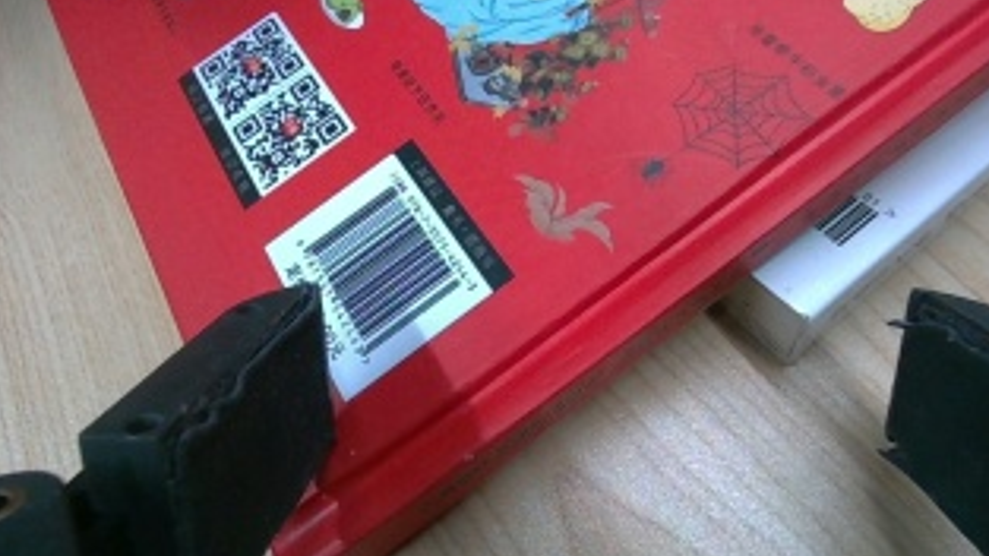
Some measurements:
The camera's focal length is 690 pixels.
If I crop a thin strip at a time from the right side, which of the thin white book located at (x=782, y=301) or the thin red book located at (x=494, y=112) stays in the picture longer?
Answer:
The thin red book.
If the arm adds an item to the right end of the row formed by the thin white book located at (x=782, y=301) and the thin red book located at (x=494, y=112), which one does it go next to, the thin white book located at (x=782, y=301) or the thin red book located at (x=494, y=112)?
Answer:
The thin white book.
